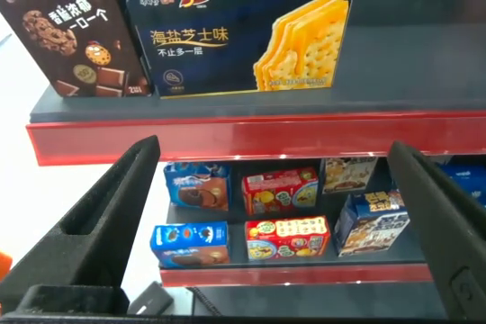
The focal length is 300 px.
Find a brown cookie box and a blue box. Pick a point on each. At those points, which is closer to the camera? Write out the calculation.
Brown cookie box: pixel (73, 34), depth: about 20.2 cm
Blue box: pixel (187, 244), depth: about 46.9 cm
Comparison: 20.2 < 46.9
Answer: brown cookie box
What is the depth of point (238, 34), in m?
0.20
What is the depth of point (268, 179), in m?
0.53
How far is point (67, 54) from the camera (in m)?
0.21
